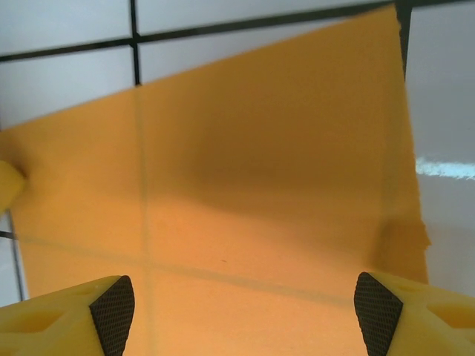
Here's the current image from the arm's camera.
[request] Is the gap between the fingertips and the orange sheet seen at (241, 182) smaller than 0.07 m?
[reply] Yes
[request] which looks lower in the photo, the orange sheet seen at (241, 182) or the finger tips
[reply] The finger tips
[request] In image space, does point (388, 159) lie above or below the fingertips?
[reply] Above
